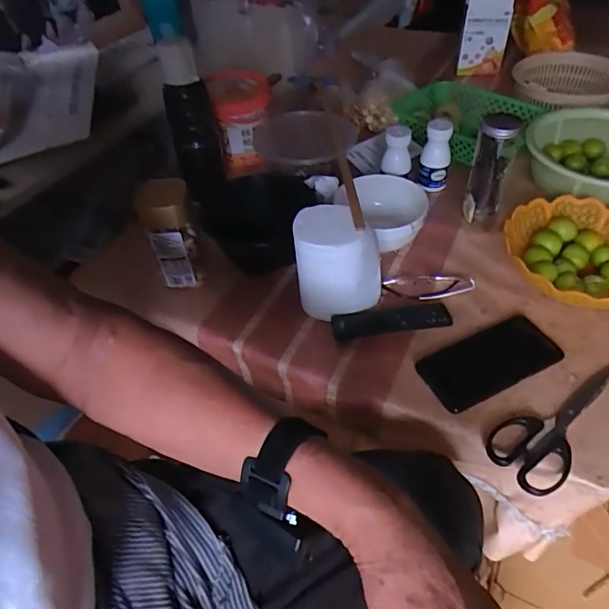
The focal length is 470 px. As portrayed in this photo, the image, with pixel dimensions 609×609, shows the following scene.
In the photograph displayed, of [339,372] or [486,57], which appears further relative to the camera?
[486,57]

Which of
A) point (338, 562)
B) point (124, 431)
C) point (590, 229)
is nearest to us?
point (124, 431)

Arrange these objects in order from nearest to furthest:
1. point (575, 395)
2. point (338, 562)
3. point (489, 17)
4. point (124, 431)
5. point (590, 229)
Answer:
point (124, 431) < point (338, 562) < point (575, 395) < point (590, 229) < point (489, 17)

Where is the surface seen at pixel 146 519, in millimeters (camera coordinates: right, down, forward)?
(-136, 184, 411)

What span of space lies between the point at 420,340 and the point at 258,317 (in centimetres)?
20.9

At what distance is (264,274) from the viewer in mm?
664

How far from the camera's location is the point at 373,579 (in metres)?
0.262

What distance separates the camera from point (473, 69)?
1.100 meters

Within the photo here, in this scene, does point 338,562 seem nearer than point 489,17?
Yes

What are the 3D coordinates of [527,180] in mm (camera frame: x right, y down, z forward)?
(378, -209, 792)

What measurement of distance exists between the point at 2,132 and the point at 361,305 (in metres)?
0.559

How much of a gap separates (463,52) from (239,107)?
57.9 cm

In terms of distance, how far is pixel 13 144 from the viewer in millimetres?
700

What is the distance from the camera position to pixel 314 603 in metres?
0.408

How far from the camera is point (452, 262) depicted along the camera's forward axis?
65.2 cm

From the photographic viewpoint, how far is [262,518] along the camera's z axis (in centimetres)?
33.7

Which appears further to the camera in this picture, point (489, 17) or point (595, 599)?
point (489, 17)

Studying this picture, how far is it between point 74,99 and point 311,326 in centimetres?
53.3

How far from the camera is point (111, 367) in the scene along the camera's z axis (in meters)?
0.351

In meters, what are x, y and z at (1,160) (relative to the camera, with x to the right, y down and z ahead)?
(-0.440, -0.210, 0.692)

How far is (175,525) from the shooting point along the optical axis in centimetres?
41.2

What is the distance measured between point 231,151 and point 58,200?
1.076 ft

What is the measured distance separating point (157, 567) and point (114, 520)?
0.054 m
